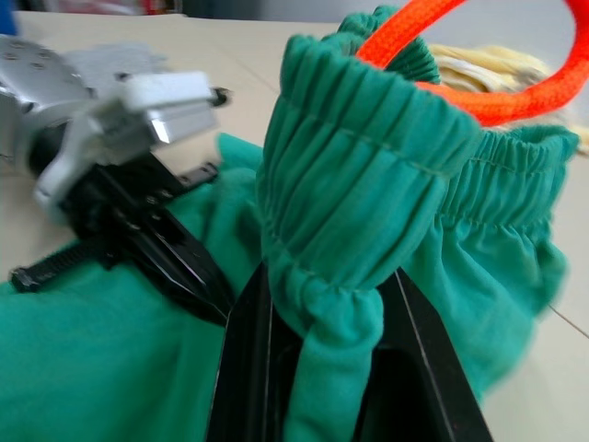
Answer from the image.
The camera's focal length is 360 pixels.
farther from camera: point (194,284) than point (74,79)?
No
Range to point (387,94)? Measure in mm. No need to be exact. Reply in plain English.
Around 53 mm.
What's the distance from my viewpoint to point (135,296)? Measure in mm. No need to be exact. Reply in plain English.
The camera is 172 mm from point (135,296).
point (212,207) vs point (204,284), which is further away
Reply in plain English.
Point (212,207), I'd say.
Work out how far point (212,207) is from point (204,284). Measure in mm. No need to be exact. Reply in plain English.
Best guess: 59 mm.
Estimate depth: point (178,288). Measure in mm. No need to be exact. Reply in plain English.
The depth is 168 mm.
